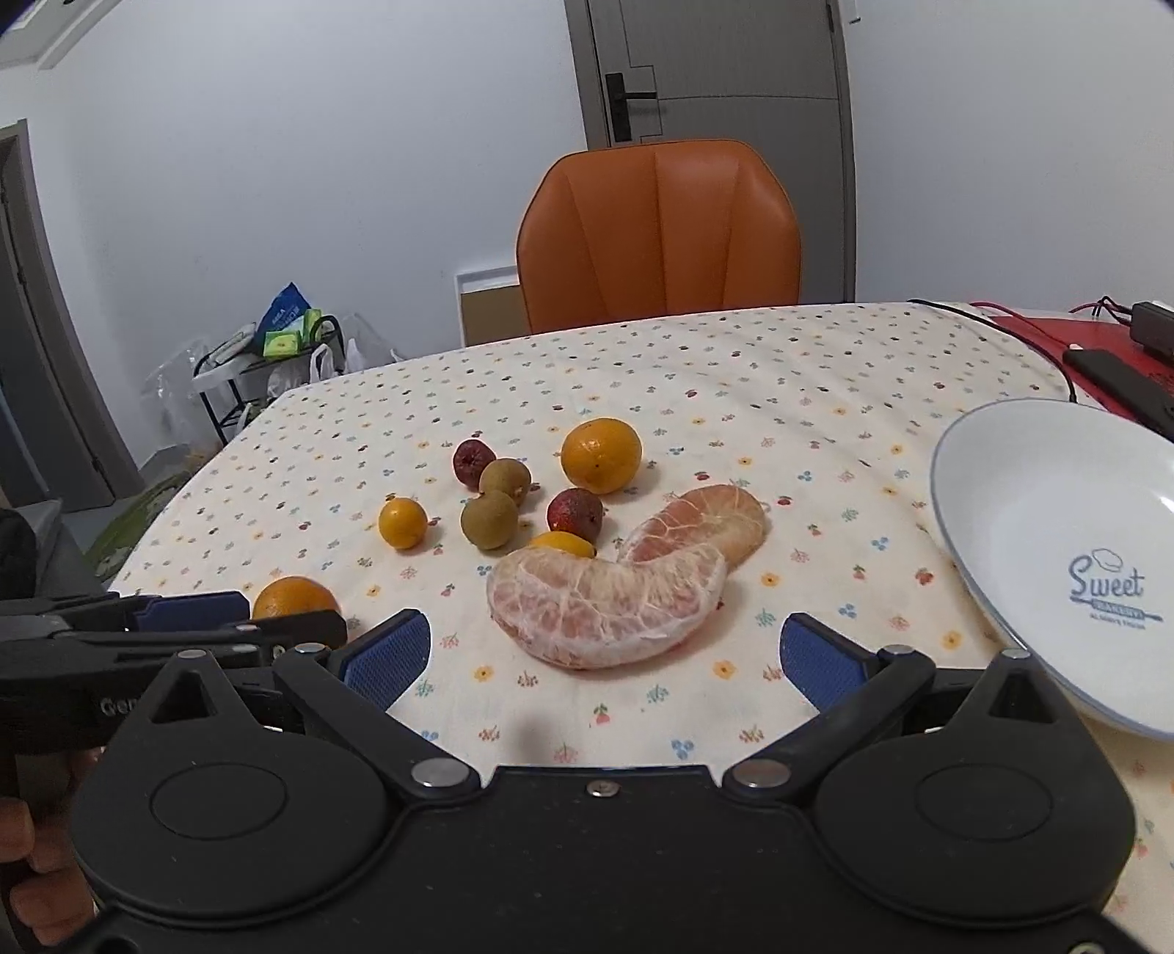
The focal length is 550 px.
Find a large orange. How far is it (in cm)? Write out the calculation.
Pixel: (601, 452)
Edge pixels: (565, 439), (637, 469)
Size in pixels = √((637 − 565)² + (469 − 439)²) = 78 px
True size ≈ 3.9 cm
Depth = focal length × true size ÷ size in pixels = 550 × 3.9 ÷ 78 = 27.5 cm
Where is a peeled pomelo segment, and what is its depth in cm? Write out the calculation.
Pixel: (572, 610)
Edge pixels: (490, 609), (716, 605)
Size in pixels = √((716 − 490)² + (609 − 605)²) = 226 px
True size ≈ 8.3 cm
Depth = focal length × true size ÷ size in pixels = 550 × 8.3 ÷ 226 = 20.2 cm
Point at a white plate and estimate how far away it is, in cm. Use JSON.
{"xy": [1054, 498], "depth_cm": 20.7}
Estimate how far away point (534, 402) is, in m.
0.38
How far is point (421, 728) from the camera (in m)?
0.18
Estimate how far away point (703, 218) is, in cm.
85.8
